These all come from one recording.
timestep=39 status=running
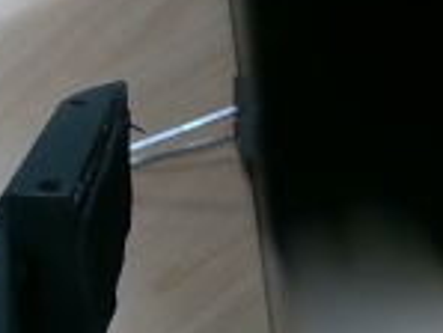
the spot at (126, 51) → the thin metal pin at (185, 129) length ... 2.2 in.
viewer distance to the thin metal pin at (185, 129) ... 13.0 in.
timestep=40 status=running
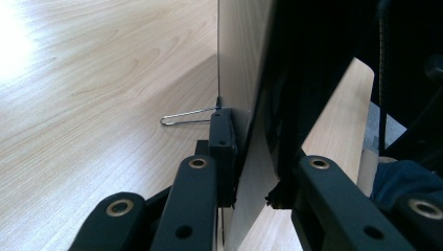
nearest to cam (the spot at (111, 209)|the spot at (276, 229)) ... The spot at (111, 209).
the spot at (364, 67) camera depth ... 21.4 in.
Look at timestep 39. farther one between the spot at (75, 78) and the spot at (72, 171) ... The spot at (75, 78).
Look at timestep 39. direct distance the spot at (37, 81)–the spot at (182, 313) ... 5.4 in.
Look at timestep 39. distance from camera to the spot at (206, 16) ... 14.5 in.
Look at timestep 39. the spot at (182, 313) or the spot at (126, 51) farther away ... The spot at (126, 51).
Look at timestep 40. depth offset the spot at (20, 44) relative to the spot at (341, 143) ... -3.7 in.
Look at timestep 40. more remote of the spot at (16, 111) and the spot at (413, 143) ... The spot at (413, 143).
